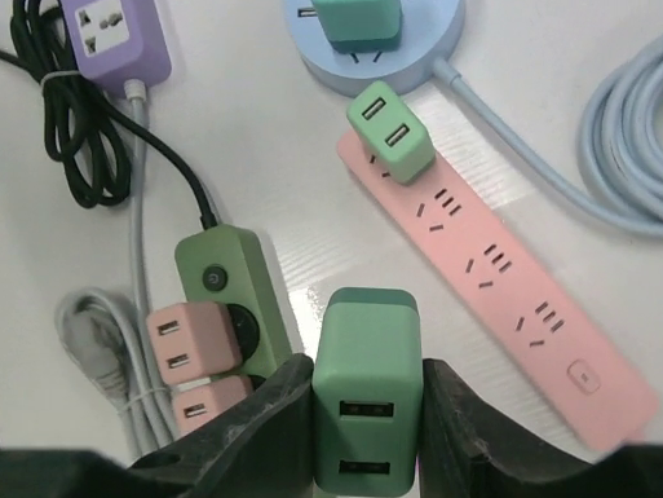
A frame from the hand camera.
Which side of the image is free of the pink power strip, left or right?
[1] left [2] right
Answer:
1
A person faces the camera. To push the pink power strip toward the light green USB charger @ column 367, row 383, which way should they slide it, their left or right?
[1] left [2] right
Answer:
2
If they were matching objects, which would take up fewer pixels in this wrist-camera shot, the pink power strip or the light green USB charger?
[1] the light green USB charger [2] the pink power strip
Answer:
2
